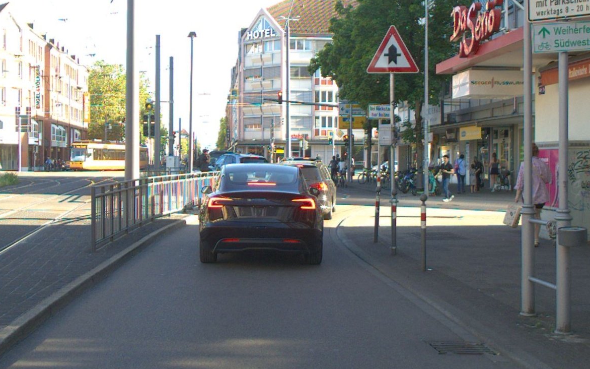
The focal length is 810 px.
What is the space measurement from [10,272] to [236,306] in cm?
334

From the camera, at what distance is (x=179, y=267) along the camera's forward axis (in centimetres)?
1151

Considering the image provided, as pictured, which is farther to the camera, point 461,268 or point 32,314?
point 461,268

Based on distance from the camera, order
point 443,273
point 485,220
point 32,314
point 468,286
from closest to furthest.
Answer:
point 32,314 < point 468,286 < point 443,273 < point 485,220

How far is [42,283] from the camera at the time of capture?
30.1 feet

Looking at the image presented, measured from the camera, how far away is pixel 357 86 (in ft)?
126

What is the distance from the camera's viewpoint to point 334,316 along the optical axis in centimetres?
819

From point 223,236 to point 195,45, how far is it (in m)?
11.7

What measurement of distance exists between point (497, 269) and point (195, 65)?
12.9 meters

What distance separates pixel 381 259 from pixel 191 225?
7.01 meters

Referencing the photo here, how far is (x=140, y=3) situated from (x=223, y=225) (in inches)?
357

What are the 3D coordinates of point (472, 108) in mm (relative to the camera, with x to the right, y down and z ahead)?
(9812, -4004, 45613)

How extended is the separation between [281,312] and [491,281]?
3.23m

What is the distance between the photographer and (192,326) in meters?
7.58

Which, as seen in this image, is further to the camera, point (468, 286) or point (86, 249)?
point (86, 249)

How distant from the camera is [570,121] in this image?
15.8 metres

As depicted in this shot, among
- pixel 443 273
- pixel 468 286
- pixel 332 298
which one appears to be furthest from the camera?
pixel 443 273

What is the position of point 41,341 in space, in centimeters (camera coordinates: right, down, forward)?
(-219, 128, 692)

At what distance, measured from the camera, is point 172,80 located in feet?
139

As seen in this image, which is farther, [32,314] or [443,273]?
[443,273]

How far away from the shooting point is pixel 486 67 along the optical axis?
17444 mm

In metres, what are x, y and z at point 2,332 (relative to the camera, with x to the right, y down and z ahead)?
(-2.41, 1.17, 6.60)

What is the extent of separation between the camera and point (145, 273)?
10.9 metres
